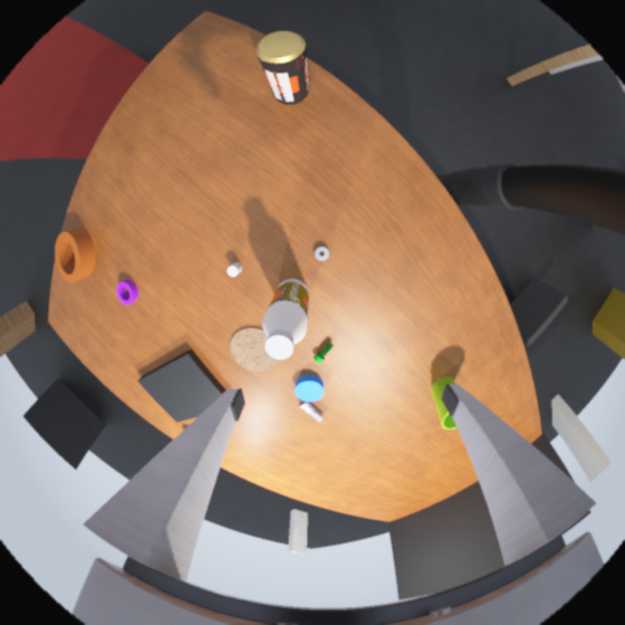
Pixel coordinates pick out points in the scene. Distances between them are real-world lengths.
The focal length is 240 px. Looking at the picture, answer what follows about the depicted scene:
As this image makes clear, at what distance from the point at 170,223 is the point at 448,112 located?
122.8 cm

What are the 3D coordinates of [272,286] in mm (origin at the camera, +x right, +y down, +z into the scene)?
(-65, -43, 390)

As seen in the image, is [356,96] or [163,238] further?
[163,238]

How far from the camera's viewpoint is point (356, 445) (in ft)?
1.87

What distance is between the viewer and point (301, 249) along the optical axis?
0.36m

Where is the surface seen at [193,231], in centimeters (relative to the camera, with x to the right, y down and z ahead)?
(-19.8, -13.5, 35.0)

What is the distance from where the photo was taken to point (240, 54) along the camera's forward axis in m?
0.21

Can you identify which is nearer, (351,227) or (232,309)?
(351,227)

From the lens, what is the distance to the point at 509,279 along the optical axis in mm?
1041

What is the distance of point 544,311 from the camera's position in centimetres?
86.1

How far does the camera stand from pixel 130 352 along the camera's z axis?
18.08 inches

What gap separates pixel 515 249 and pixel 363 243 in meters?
1.24

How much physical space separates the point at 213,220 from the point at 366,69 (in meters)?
1.05

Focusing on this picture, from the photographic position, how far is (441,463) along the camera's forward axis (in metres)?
0.65

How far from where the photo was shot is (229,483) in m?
1.99

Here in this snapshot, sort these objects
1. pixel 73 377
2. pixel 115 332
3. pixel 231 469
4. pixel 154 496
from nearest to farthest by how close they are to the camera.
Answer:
pixel 154 496 < pixel 115 332 < pixel 231 469 < pixel 73 377

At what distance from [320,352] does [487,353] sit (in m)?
0.39
